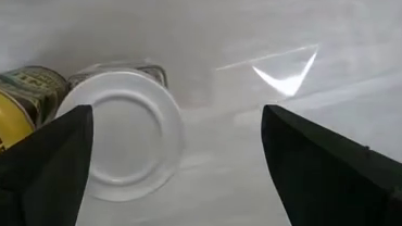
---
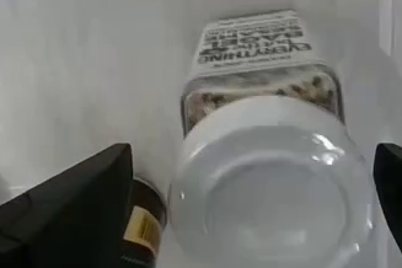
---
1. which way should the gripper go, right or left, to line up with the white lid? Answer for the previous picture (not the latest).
left
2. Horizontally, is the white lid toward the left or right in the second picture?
right
